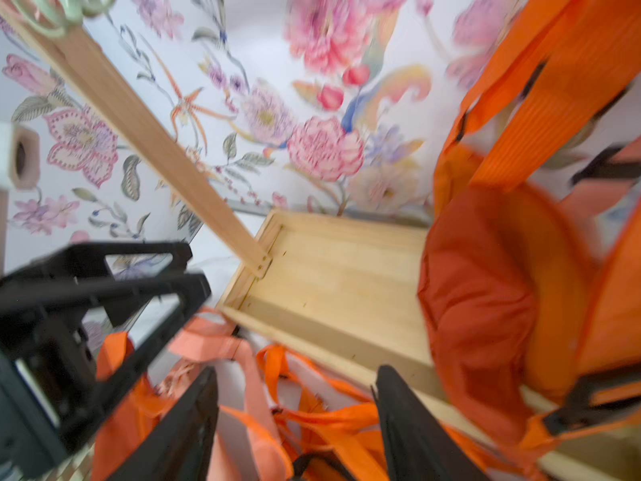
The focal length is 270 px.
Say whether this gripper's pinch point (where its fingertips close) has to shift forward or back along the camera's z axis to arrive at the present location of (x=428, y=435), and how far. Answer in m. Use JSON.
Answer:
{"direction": "back", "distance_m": 0.027}

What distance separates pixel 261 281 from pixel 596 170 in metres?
0.487

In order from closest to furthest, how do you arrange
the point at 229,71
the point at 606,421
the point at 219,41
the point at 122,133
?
the point at 606,421
the point at 122,133
the point at 219,41
the point at 229,71

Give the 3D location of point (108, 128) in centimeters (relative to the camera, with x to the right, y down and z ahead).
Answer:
(-47.1, -23.1, 54.4)

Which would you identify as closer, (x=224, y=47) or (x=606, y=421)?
(x=606, y=421)

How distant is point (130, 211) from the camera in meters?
0.617

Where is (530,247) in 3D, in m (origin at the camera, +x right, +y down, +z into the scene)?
(0.215, 0.006, 0.301)

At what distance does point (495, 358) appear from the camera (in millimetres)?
293

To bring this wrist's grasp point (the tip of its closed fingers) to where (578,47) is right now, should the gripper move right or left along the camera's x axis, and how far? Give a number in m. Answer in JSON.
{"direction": "right", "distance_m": 0.154}

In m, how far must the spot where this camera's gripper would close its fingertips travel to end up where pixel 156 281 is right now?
0.075

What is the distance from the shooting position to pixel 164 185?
0.682 meters

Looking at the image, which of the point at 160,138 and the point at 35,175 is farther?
the point at 160,138

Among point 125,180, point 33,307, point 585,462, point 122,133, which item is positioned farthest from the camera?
point 125,180

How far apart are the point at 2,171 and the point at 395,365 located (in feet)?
1.421

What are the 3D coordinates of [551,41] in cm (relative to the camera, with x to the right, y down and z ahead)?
(14.0, -11.3, 17.4)

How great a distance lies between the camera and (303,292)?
1.672ft

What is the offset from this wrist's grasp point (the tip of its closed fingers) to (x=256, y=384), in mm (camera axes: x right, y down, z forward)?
(-89, 152, 303)

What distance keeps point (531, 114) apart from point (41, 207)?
2.461ft

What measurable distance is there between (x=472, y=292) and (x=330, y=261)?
9.69 inches

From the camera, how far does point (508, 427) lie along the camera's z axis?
9.39 inches

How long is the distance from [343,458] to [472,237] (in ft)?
0.881

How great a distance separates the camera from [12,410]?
9.3cm

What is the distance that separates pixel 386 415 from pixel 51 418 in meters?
0.126

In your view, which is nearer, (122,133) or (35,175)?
(35,175)

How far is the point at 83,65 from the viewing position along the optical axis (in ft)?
0.789

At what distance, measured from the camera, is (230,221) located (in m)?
0.446

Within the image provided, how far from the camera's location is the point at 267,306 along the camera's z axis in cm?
51.5
